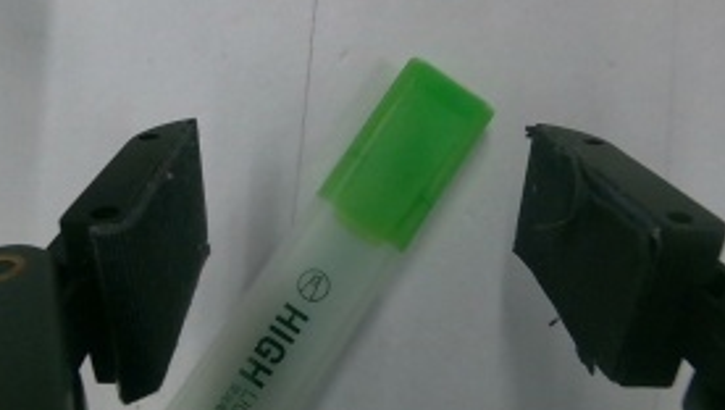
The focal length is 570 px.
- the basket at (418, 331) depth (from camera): Not found.
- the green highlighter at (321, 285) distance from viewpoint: 12.5 cm.
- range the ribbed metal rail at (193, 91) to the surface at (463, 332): No ribbed metal rail in view.
